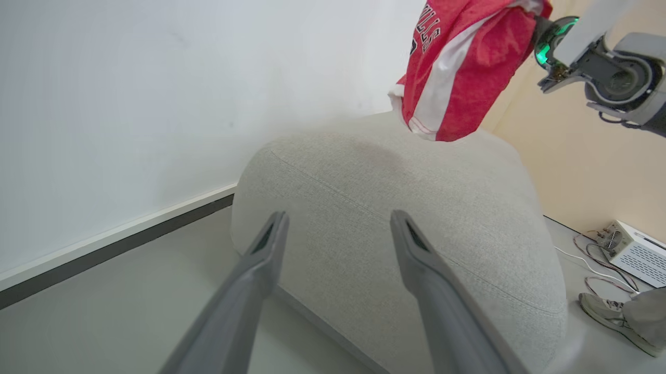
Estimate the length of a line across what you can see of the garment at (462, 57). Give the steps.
True size: about 11.5 cm
Edge pixels: (413, 33), (508, 80)
Size in pixels = sqrt((508 - 413)^2 + (80 - 33)^2) = 106 px
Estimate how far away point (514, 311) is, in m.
0.302
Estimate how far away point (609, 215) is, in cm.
134.1
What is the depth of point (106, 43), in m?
0.345
